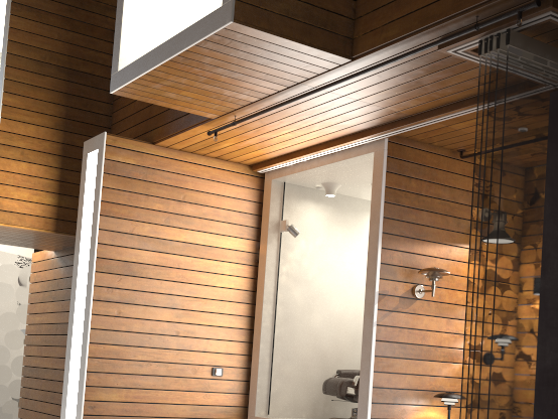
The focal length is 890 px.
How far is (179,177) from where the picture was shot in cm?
904

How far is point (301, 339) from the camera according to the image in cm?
935

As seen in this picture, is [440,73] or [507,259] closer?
[507,259]

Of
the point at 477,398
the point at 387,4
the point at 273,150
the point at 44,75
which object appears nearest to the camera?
the point at 477,398

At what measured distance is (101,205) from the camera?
8.57 meters

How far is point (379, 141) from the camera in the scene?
7.90 meters

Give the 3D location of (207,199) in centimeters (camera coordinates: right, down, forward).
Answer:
(-72, -9, 917)

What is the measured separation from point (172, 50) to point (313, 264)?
12.2 ft

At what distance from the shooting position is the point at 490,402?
4.87 m

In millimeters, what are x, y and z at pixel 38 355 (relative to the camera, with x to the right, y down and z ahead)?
(-2963, 1799, 11064)

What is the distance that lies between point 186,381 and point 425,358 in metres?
2.46

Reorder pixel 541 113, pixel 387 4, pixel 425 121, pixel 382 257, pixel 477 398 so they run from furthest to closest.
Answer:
pixel 382 257, pixel 425 121, pixel 387 4, pixel 541 113, pixel 477 398

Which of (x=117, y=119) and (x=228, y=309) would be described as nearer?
(x=228, y=309)

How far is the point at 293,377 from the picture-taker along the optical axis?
9.25 m

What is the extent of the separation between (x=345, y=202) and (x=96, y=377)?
333 centimetres

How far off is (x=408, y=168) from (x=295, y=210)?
1877 mm

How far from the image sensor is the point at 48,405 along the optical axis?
10490 mm

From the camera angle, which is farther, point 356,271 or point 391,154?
point 356,271

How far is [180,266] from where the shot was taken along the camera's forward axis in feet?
29.3

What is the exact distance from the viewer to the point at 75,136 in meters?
9.76

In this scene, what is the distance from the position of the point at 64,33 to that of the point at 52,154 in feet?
4.24

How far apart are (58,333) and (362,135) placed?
4.74 metres

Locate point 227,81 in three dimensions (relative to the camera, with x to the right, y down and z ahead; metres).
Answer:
(-0.38, -0.94, 6.85)
